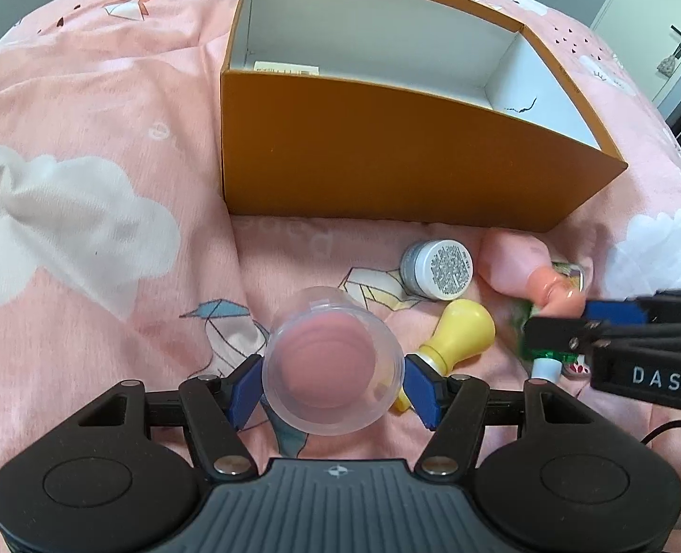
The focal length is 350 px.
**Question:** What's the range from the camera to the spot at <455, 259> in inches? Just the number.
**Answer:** 9.0

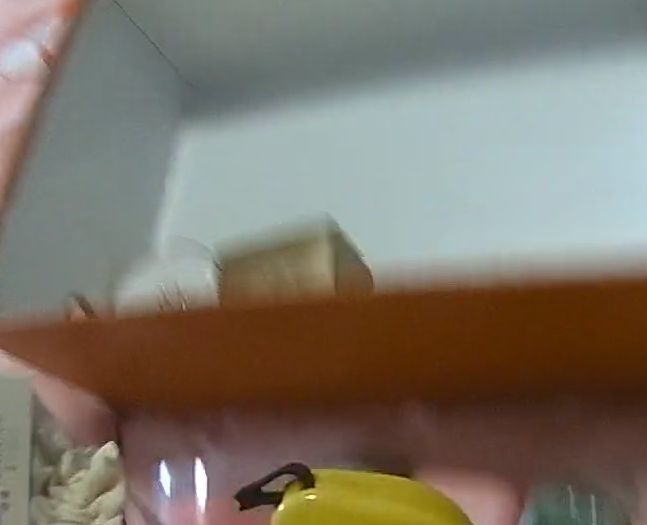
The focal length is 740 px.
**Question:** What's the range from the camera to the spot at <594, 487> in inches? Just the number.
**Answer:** 10.3

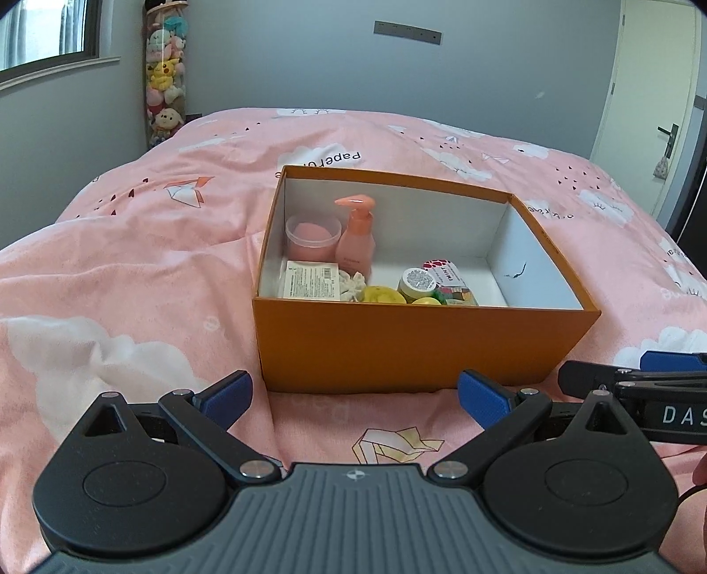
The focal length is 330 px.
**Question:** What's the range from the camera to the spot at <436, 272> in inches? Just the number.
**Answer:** 15.8

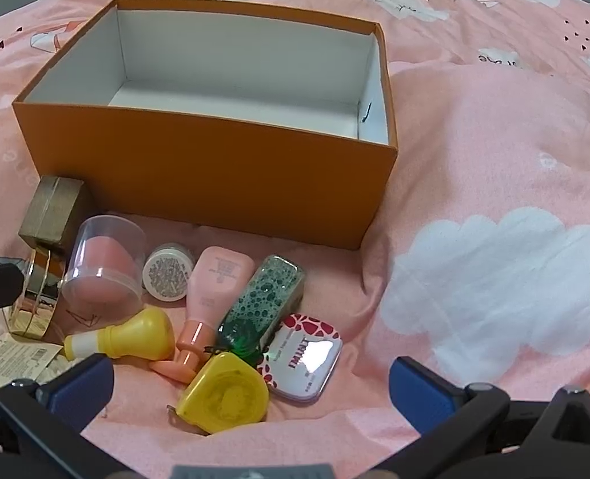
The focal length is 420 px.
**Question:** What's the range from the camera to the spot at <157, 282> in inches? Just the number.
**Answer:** 12.6

